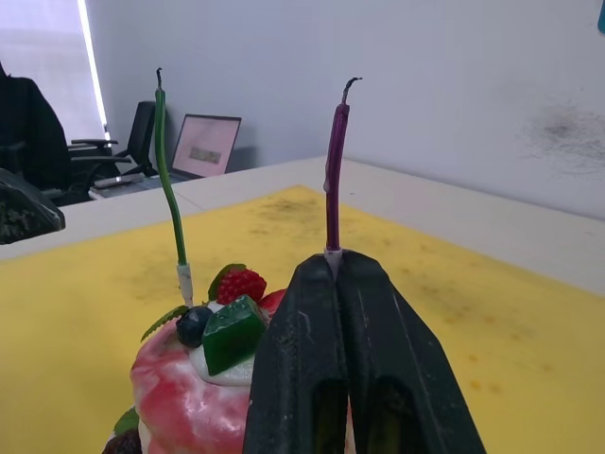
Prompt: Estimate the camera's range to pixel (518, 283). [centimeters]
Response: 32.1 centimeters

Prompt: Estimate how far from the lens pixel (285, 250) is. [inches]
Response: 14.9 inches

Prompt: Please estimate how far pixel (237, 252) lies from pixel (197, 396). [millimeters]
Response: 261 millimeters

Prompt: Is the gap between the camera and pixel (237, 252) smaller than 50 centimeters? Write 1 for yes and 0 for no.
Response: 1

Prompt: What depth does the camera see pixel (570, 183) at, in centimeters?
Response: 53.7 centimeters

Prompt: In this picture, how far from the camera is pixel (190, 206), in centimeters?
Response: 53.6 centimeters

